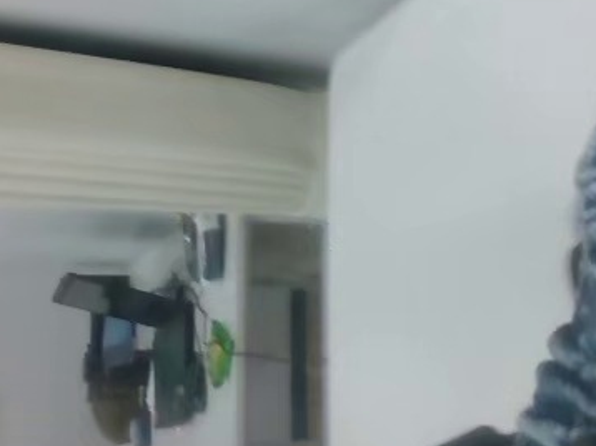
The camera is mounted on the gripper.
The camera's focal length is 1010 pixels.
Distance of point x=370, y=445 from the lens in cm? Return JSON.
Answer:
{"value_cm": 87.2}
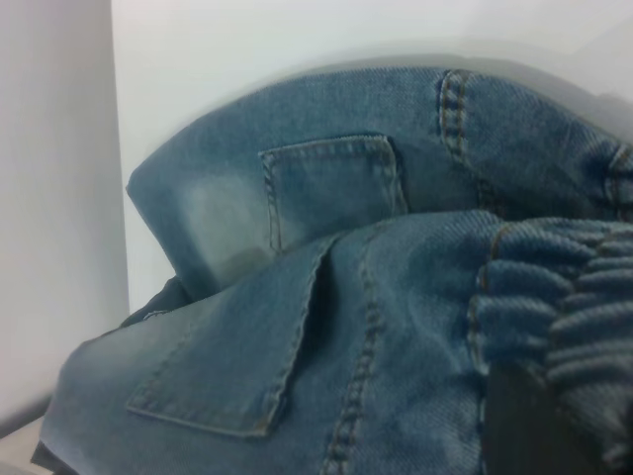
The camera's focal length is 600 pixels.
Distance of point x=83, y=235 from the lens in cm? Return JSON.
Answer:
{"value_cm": 71.2}
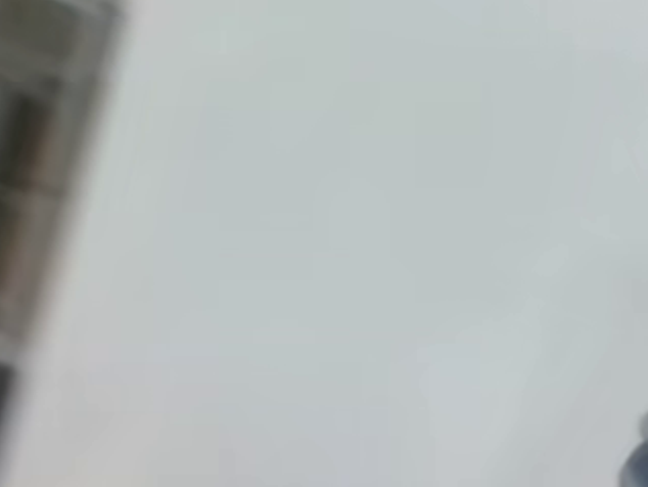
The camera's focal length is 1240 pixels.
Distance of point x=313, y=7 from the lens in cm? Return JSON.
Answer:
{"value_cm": 65.1}
